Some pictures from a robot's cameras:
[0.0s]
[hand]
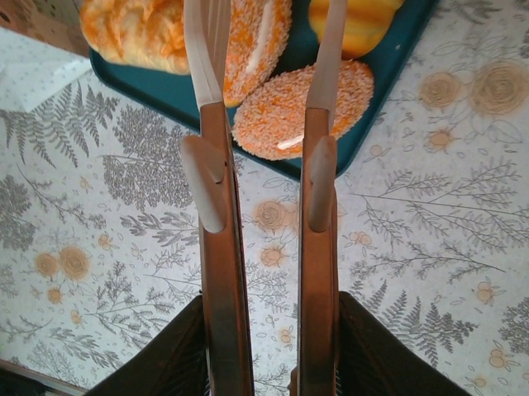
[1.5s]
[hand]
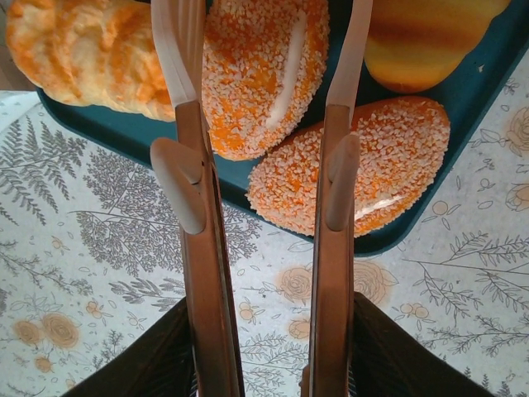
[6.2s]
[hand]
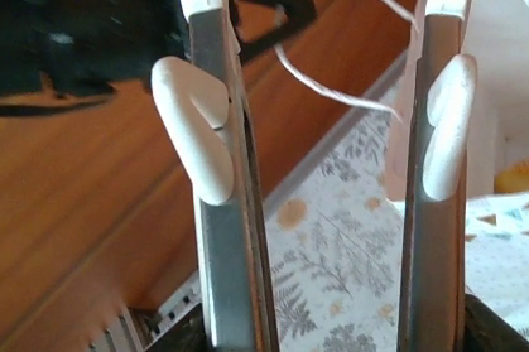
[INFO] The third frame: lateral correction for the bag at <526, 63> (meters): right by 0.169
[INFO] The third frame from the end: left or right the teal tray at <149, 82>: left
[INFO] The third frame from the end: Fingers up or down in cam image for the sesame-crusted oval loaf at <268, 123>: up
